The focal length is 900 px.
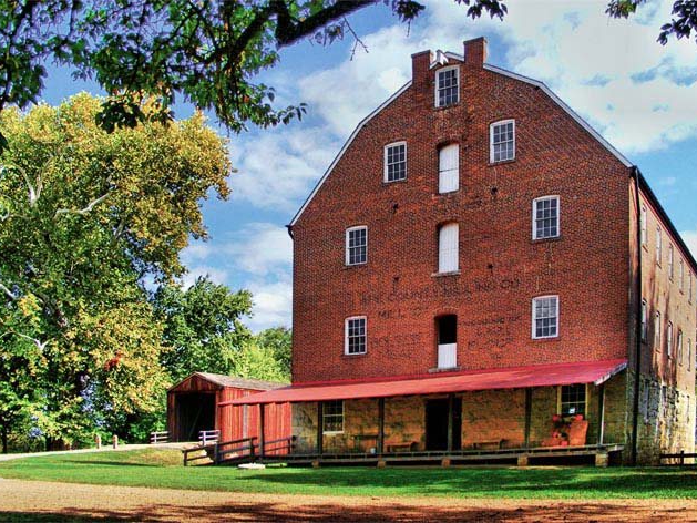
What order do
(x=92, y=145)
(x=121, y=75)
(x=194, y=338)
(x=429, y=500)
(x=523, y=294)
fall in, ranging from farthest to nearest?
(x=194, y=338) → (x=92, y=145) → (x=523, y=294) → (x=429, y=500) → (x=121, y=75)

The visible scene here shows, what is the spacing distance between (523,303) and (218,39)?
1892 cm

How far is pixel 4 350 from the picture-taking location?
3849 cm

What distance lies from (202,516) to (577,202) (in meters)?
19.1

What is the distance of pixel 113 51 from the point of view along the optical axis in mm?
11155

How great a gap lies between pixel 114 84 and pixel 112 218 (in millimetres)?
31222

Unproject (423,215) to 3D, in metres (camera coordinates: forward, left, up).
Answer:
(31.12, -2.60, 1.59)

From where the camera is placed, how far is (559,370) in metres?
26.5

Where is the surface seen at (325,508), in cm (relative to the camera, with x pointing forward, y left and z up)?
(1389, 36, -380)

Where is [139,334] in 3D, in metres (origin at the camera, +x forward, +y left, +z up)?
(38.44, 8.94, -3.10)

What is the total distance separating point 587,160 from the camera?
2816 centimetres

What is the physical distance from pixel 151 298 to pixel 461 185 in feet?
75.7

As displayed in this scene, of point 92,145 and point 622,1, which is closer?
point 622,1

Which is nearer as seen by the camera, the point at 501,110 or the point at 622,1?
the point at 622,1

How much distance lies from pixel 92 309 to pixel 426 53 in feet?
58.7

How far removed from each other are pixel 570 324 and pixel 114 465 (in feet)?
48.7

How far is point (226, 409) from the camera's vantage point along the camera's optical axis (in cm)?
4030

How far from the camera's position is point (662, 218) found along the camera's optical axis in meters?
32.2

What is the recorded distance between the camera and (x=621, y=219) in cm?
2732

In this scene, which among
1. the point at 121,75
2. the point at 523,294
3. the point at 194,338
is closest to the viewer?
the point at 121,75

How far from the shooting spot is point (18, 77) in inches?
413

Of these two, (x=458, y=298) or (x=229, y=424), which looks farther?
(x=229, y=424)

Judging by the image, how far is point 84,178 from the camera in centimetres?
4009
